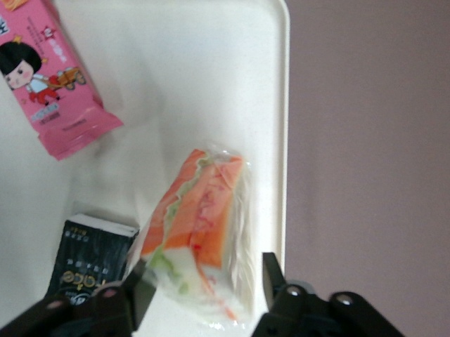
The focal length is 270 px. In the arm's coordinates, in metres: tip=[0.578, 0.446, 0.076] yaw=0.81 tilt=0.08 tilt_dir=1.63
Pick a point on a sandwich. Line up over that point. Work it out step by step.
Sandwich: at (200, 231)
Going straight down, the gripper lands at: (211, 261)
Offset right in the image: about -0.004 m
Offset up in the image: about 0.024 m
Image right, in the arm's axes = (cos(yaw), sin(yaw)) = (cos(0.81), sin(0.81)) = (0.689, 0.724)
Image up, in the arm's axes = (-sin(yaw), cos(yaw)) = (-0.724, 0.689)
Move = offset right * image right + offset up * image up = -0.004 * (0.689, 0.724) + 0.024 * (-0.724, 0.689) = (-0.020, 0.014) m
Goal = tip + move = (0.578, 0.446) + (-0.020, 0.014) = (0.558, 0.460) m
Distance to move = sqrt((-0.020)^2 + 0.014^2) = 0.024 m
Lined up already (within 0.02 m)? 0.024 >= 0.02, so no
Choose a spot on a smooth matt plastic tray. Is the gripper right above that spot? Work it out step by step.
Smooth matt plastic tray: at (270, 84)
Going straight down, the gripper lands at: (211, 261)
Offset right in the image: about 0.052 m
Offset up in the image: about 0.118 m
Image right, in the arm's axes = (cos(yaw), sin(yaw)) = (cos(0.81), sin(0.81)) = (0.689, 0.724)
Image up, in the arm's axes = (-sin(yaw), cos(yaw)) = (-0.724, 0.689)
Move = offset right * image right + offset up * image up = 0.052 * (0.689, 0.724) + 0.118 * (-0.724, 0.689) = (-0.050, 0.119) m
Goal = tip + move = (0.578, 0.446) + (-0.050, 0.119) = (0.528, 0.565) m
Distance to move = sqrt((-0.050)^2 + 0.119^2) = 0.129 m
Lined up (within 0.02 m)? 0.129 >= 0.02, so no
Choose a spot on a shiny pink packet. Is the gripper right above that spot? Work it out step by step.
Shiny pink packet: at (53, 76)
Going straight down, the gripper lands at: (211, 261)
Offset right in the image: about -0.105 m
Offset up in the image: about 0.116 m
Image right, in the arm's axes = (cos(yaw), sin(yaw)) = (cos(0.81), sin(0.81)) = (0.689, 0.724)
Image up, in the arm's axes = (-sin(yaw), cos(yaw)) = (-0.724, 0.689)
Move = offset right * image right + offset up * image up = -0.105 * (0.689, 0.724) + 0.116 * (-0.724, 0.689) = (-0.156, 0.004) m
Goal = tip + move = (0.578, 0.446) + (-0.156, 0.004) = (0.422, 0.450) m
Distance to move = sqrt((-0.156)^2 + 0.004^2) = 0.156 m
Lined up (within 0.02 m)? 0.156 >= 0.02, so no
